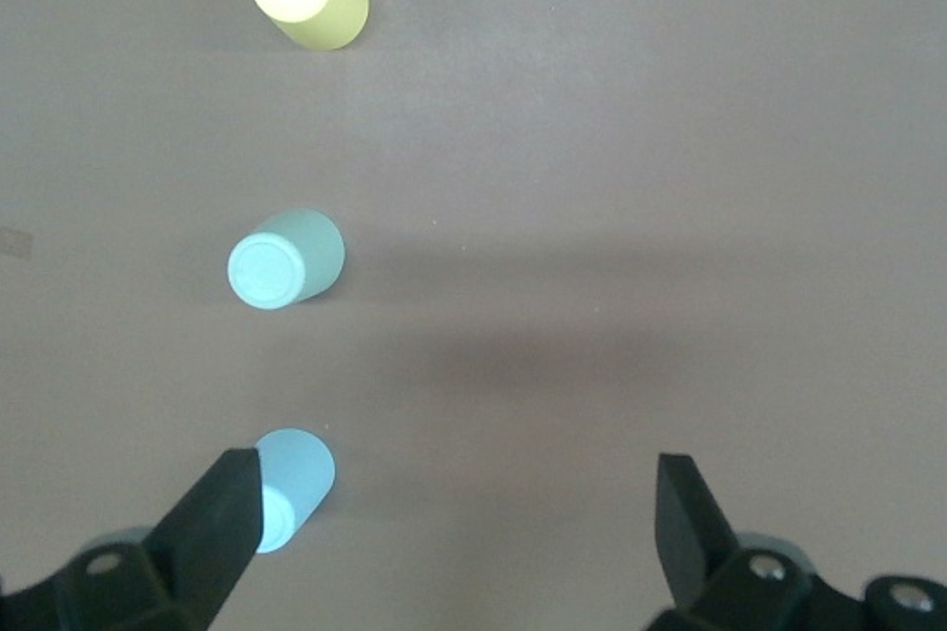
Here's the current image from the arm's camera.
[request] Would the left arm have the shorter reach to the blue cup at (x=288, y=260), if arms stood at the photo's left and right edges?
[reply] Yes.
[request] If the gripper must avoid moving toward the blue cup, should it shift left or right in the camera image?
[reply] Right.
